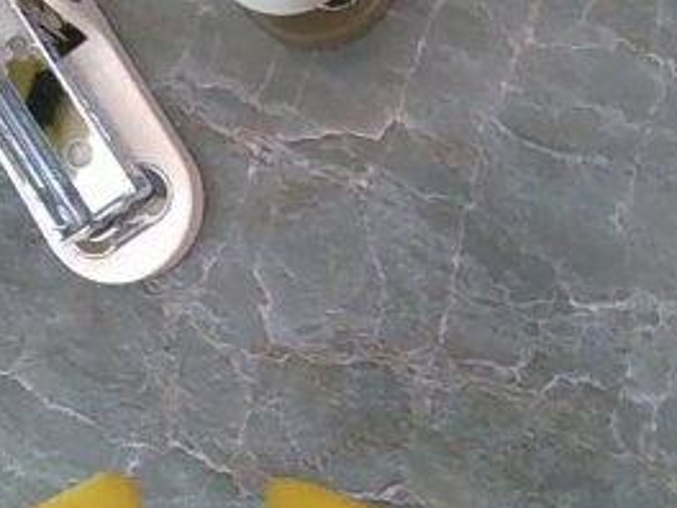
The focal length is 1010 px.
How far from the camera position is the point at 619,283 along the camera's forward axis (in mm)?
160

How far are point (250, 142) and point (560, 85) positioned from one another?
0.050 meters

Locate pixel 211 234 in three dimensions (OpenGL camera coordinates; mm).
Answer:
(-22, 3, -169)

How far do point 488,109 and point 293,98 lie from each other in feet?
0.103

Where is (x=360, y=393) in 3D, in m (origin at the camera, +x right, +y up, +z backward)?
(0.003, -0.022, -0.167)

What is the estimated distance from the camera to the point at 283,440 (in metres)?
0.169

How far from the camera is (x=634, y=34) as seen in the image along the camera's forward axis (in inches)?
6.20

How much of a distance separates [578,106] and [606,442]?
51mm

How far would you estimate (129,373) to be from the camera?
0.172 metres

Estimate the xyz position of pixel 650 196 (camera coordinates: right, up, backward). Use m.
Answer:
(0.047, 0.009, -0.159)

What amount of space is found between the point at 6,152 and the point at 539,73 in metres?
0.090

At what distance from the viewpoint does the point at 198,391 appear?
0.559ft

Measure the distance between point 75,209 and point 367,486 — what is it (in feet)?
0.218

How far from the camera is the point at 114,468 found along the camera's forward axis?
0.569 ft

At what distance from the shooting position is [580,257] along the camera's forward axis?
16.0 cm

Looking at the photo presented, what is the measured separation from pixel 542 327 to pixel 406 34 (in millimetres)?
51

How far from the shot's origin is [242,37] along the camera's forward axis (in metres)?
0.166

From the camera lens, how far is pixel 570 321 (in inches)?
6.35
